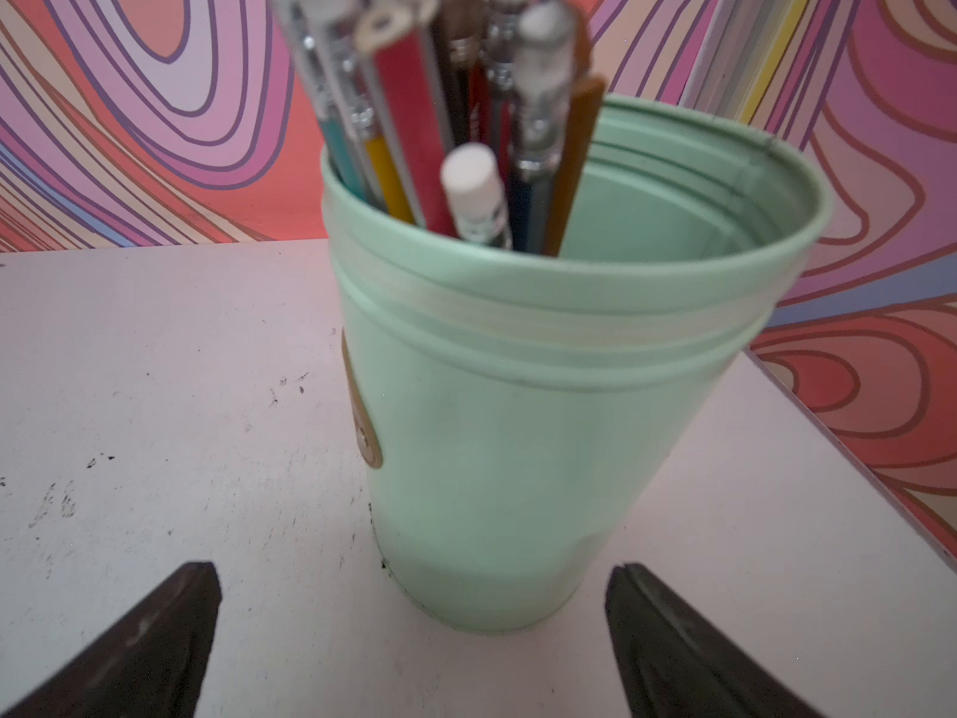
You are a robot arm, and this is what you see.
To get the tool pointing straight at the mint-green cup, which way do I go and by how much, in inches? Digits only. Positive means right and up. [0.8, 2.1]
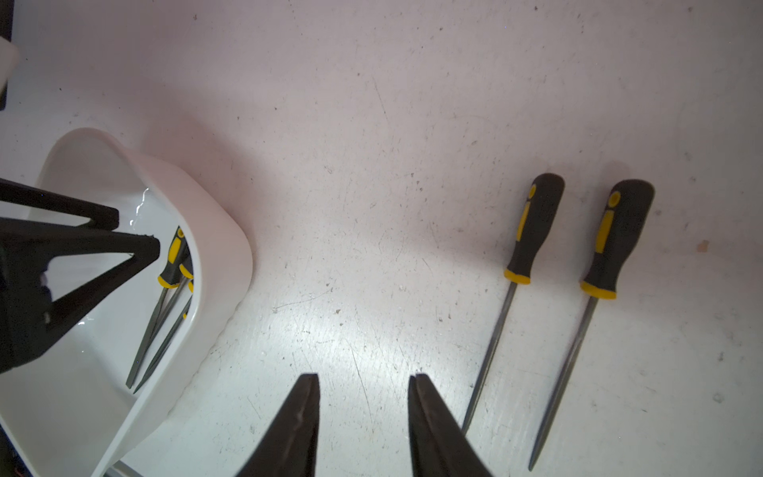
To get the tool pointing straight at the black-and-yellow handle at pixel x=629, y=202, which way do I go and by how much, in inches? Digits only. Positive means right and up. [5.4, 1.6]
